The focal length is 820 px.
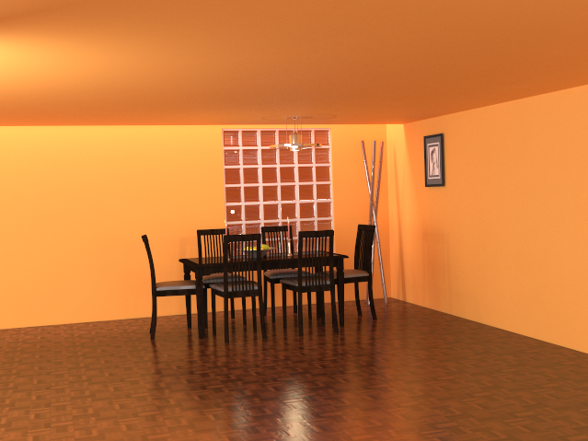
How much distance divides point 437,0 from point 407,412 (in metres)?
2.12

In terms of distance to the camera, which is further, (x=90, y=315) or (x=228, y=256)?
(x=90, y=315)

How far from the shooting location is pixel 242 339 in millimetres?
6208

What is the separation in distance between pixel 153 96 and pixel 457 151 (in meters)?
2.80

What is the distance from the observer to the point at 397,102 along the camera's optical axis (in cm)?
581

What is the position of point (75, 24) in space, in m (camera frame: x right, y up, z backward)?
(-0.76, 0.69, -2.92)

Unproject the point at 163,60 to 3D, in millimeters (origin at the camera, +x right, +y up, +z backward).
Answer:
(-588, 722, -3725)

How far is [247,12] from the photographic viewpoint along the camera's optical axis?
2.78m

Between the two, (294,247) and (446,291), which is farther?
(294,247)

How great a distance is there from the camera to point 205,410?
421cm

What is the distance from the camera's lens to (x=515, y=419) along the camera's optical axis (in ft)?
12.4

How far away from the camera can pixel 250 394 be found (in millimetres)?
4492

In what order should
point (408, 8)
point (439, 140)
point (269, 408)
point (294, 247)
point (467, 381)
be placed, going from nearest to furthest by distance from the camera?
point (408, 8)
point (269, 408)
point (467, 381)
point (439, 140)
point (294, 247)

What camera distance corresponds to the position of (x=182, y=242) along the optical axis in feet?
25.0

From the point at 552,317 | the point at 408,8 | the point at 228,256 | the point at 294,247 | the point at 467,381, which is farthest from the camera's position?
the point at 294,247

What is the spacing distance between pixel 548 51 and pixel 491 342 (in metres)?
2.53

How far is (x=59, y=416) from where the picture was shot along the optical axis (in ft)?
13.8

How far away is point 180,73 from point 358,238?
331 cm

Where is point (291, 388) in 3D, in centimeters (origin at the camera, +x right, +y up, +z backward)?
(-1, -94, -458)

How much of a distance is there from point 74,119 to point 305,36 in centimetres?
358

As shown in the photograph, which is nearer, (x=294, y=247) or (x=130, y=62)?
(x=130, y=62)

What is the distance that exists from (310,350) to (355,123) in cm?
266

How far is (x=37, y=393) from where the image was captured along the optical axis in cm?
474
